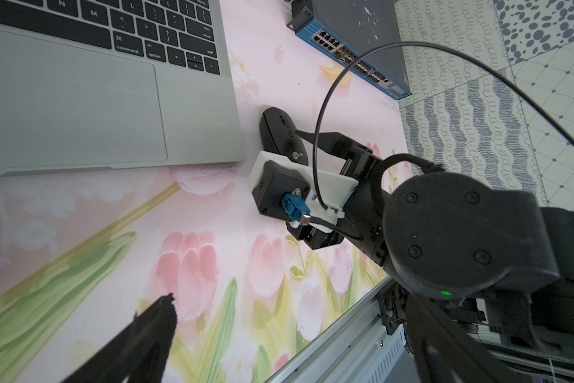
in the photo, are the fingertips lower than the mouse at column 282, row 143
yes
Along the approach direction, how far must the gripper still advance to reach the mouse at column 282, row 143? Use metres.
0.219 metres
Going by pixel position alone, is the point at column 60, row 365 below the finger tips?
yes
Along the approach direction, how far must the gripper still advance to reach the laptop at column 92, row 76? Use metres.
0.136 metres
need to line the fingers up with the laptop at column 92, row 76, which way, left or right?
left
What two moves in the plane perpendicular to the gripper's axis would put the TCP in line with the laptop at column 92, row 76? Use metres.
0.155 metres to the left and 0.066 metres up
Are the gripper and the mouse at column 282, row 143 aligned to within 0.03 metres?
yes
